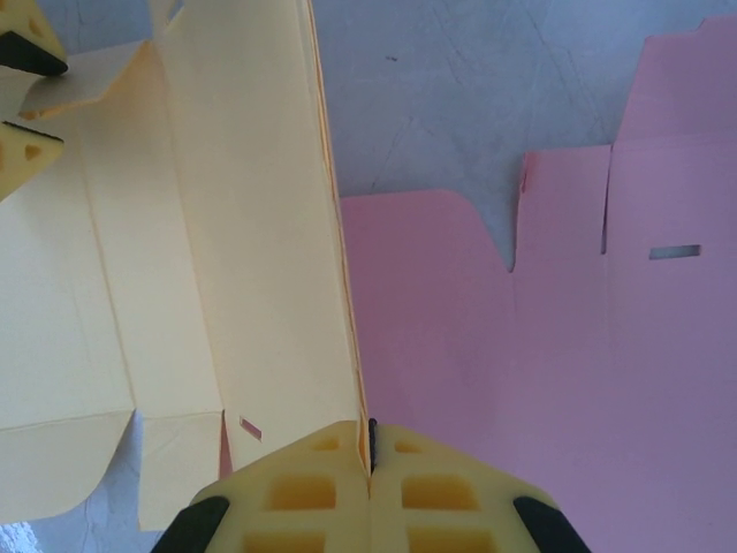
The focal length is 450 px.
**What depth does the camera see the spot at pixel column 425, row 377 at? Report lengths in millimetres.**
195 mm

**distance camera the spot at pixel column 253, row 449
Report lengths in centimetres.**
18.2 cm

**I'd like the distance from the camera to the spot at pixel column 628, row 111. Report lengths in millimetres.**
181 mm

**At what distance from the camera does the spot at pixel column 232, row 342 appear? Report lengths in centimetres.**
17.9 cm

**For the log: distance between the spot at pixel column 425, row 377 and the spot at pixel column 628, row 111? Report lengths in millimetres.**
137 mm

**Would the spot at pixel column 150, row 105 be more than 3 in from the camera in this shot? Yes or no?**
Yes

